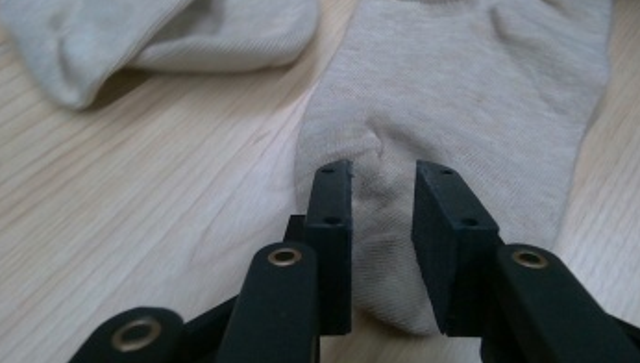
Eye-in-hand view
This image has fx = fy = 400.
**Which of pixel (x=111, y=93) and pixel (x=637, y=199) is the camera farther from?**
pixel (x=111, y=93)

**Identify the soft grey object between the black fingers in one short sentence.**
It is a grey fabric item that looks like a sock.

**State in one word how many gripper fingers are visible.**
Two

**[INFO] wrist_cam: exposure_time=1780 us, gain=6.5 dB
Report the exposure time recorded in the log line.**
1780 us

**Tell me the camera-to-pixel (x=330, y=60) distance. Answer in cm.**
13.6

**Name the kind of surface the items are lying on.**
Light wood-grain surface

